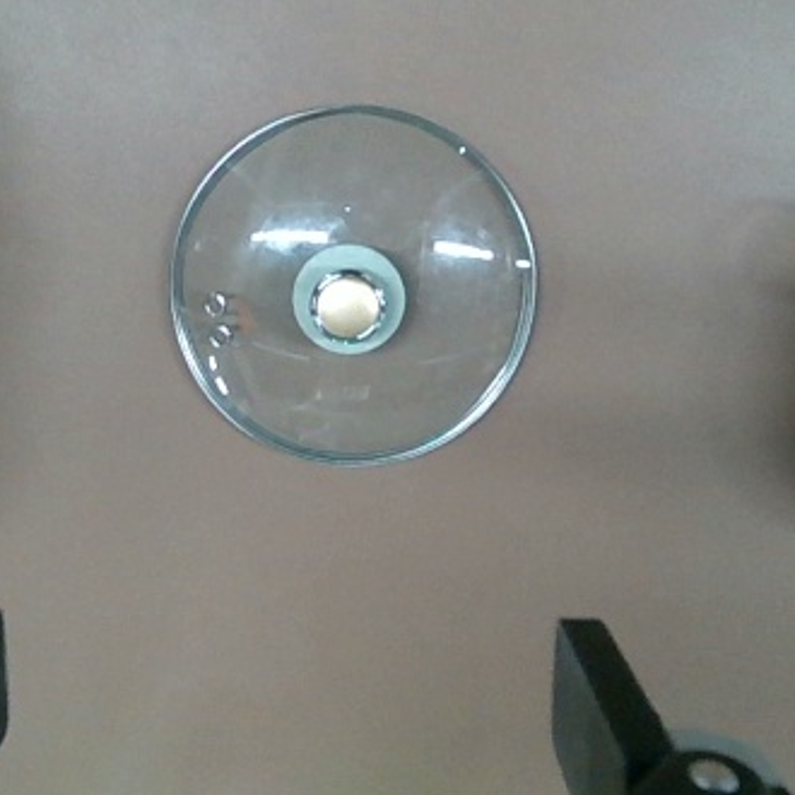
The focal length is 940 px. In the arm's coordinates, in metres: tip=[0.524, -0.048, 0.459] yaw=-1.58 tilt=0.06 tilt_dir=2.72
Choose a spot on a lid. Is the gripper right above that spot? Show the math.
Lid: pixel (357, 256)
Where the gripper would land: (340, 319)
Error right in the picture: about 0.012 m
Error up in the picture: about 0.036 m
Picture right, in the arm's axes = (cos(yaw), sin(yaw)) = (cos(-1.58), sin(-1.58)) = (-0.009, -1.000)
Picture up, in the arm's axes = (-sin(yaw), cos(yaw)) = (1.000, -0.009)
Move = error right * picture right + error up * picture up = 0.012 * (-0.009, -1.000) + 0.036 * (1.000, -0.009) = (0.036, -0.012) m
New position = tip + move = (0.524, -0.048) + (0.036, -0.012) = (0.560, -0.060) m
Distance to move = sqrt(0.036^2 + (-0.012)^2) = 0.038 m
Lined up (within 0.02 m)? 0.038 >= 0.02, so no
